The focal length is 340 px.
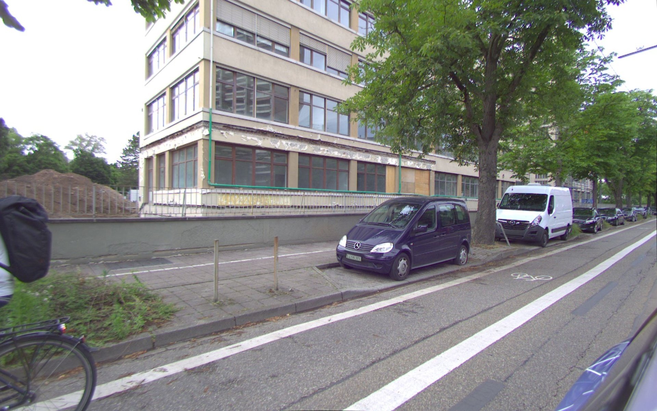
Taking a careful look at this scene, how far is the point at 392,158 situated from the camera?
1163 inches

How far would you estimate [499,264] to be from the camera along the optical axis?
8.97 m

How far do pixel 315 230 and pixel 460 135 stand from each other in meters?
6.98

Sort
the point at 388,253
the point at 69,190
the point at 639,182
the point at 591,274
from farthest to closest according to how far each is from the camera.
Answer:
the point at 639,182 > the point at 69,190 > the point at 591,274 > the point at 388,253

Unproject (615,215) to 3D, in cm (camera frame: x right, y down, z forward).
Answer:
(2297, 105, 2677)

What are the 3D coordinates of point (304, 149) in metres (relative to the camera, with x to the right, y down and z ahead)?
(-1.35, -3.41, 22.99)

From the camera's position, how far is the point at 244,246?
32.9 ft

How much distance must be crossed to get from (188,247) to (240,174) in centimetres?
1824

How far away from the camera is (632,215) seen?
34230 millimetres

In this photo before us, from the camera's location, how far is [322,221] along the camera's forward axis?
12.0 metres

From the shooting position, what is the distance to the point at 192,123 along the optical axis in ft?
63.2

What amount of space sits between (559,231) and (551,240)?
0.94 metres

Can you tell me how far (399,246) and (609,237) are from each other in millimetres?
15624

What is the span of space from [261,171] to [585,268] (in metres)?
23.5

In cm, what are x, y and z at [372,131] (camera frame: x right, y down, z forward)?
(204, -283, 1424)

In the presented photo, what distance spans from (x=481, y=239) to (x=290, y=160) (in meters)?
13.5

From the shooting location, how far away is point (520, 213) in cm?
1359

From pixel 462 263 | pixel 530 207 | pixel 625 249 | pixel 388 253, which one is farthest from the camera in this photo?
pixel 530 207

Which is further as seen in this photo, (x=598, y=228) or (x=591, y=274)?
(x=598, y=228)

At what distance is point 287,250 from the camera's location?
998cm

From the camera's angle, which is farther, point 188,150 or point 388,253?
point 188,150

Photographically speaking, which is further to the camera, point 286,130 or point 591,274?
point 286,130

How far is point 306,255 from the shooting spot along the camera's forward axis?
29.9ft
